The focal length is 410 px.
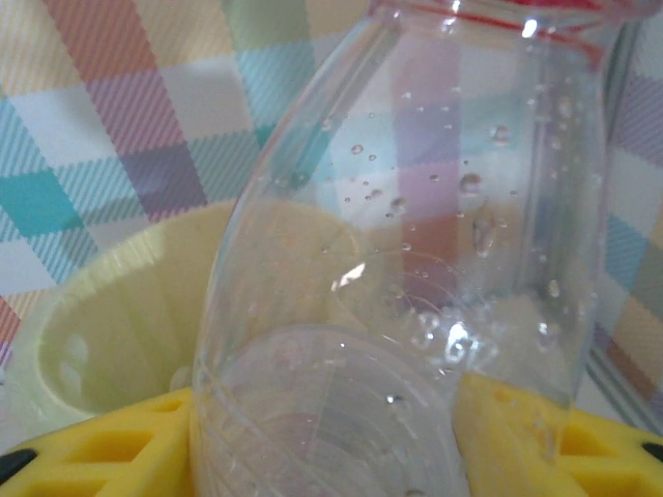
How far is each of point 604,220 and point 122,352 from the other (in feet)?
2.077

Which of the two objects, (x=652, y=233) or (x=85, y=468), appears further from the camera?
(x=652, y=233)

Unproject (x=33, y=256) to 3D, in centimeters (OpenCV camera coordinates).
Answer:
(-41.9, 0.9, 57.7)

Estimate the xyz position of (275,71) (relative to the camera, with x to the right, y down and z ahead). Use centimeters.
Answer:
(-6.0, -20.7, 47.1)

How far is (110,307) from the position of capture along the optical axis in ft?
1.268

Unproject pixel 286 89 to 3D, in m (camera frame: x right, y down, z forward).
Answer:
(-0.048, -0.191, 0.483)

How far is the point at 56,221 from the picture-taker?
549 millimetres

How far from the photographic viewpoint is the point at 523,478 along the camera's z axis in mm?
61

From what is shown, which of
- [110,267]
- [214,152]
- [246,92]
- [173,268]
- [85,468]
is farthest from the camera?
[214,152]

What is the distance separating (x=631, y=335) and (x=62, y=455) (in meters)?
0.680

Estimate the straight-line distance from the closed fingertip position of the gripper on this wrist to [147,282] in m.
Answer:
0.373

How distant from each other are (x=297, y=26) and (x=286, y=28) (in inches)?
0.50

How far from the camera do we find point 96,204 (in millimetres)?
542

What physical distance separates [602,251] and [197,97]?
1.938ft

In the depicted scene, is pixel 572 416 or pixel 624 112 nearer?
pixel 572 416

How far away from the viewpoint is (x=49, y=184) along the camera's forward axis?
0.520 m

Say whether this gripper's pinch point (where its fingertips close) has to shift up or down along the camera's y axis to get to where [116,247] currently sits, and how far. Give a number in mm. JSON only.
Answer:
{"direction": "up", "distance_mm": 37}

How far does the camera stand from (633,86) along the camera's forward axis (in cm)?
48.0

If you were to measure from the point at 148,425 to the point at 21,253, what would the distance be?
2.109ft

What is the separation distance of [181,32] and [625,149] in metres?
0.550

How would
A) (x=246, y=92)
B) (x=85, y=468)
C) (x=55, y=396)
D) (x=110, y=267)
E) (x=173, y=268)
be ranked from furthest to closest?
1. (x=246, y=92)
2. (x=173, y=268)
3. (x=110, y=267)
4. (x=55, y=396)
5. (x=85, y=468)

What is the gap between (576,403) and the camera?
509mm

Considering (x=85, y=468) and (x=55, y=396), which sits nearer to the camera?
(x=85, y=468)

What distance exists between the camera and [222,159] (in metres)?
0.524

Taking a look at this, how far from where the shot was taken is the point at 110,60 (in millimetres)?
447

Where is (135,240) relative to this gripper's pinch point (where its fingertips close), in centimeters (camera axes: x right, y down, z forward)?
(-19.5, -4.4, 31.7)

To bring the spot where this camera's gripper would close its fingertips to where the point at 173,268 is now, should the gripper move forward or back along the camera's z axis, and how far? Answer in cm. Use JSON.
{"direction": "forward", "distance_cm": 33.9}
